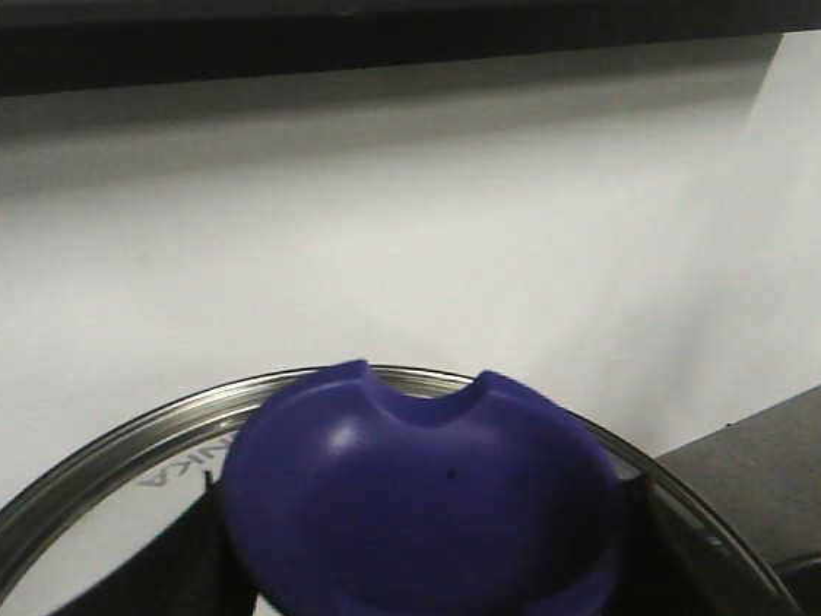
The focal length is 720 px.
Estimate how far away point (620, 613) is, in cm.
10.4
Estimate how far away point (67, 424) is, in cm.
28.7
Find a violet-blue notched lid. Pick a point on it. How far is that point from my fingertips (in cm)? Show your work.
Where the fingertips would meet: pixel (433, 525), depth ≈ 11.6 cm
Violet-blue notched lid: pixel (437, 536), depth ≈ 11.2 cm
Forward = object depth - fingertip depth = 11.2 - 11.6 = -0.4 cm
Right of the fingertips ≈ 0.1 cm
Down from the fingertips ≈ 0.0 cm
Total distance = √(forward² + right² + down²) = √((-0.4)² + 0.1² + 0.0²) = 0.4 cm
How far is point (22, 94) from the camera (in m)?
0.186
